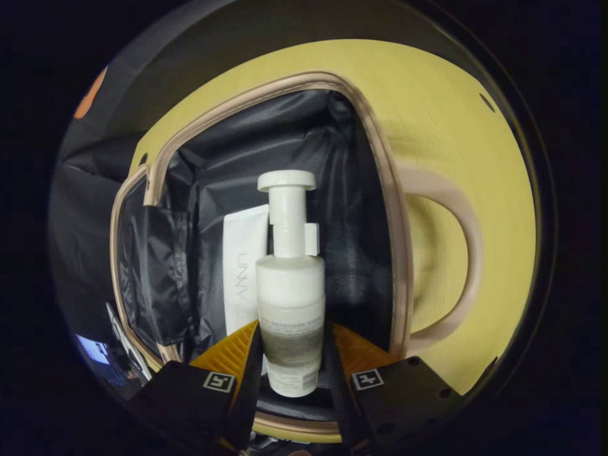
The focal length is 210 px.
(1) Which has the larger distance to the camera, the point at (358, 367) or the point at (271, 186)?
A: the point at (271, 186)
B: the point at (358, 367)
Solution: A
(2) Which has the larger distance to the camera, the point at (276, 338) or the point at (293, 155)?
A: the point at (276, 338)
B: the point at (293, 155)
Solution: B
(3) Which has the larger distance to the camera, the point at (289, 260) or the point at (351, 314)?
A: the point at (351, 314)
B: the point at (289, 260)
Solution: A
(4) Work out how far the white plastic pump bottle @ (290, 285) is from the camera's viewpoint.
A: 9.5 cm
B: 13.7 cm
Solution: A
